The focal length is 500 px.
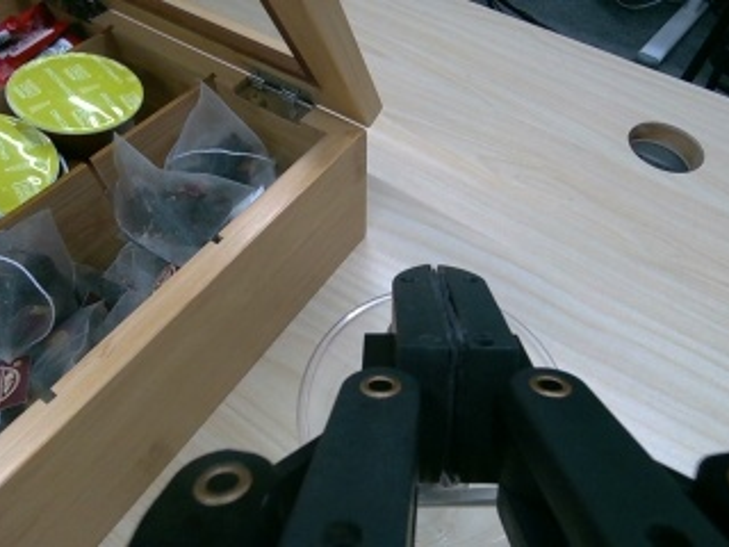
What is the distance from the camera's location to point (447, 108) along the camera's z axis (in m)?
0.34

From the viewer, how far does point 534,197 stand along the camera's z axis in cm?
29.6

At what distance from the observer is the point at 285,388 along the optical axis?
0.749 feet

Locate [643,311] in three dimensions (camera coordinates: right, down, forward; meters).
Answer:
(0.146, 0.020, 0.250)

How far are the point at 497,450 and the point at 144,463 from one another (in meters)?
0.16

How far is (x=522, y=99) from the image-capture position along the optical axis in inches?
13.80

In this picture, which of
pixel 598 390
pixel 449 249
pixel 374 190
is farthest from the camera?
pixel 374 190

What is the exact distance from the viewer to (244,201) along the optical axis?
213 millimetres

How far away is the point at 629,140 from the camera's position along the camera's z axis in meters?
0.33

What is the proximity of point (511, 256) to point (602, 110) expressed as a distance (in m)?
0.16

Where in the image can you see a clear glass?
[342, 352]

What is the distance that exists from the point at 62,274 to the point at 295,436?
11.1cm

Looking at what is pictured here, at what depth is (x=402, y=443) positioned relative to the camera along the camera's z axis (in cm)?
6.1

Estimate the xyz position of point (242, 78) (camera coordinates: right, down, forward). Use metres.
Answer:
(-0.056, -0.089, 0.230)

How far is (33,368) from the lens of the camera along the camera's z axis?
0.17 meters

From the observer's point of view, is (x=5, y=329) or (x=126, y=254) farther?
(x=126, y=254)

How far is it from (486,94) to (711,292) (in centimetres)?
19.7

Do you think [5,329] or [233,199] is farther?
[233,199]
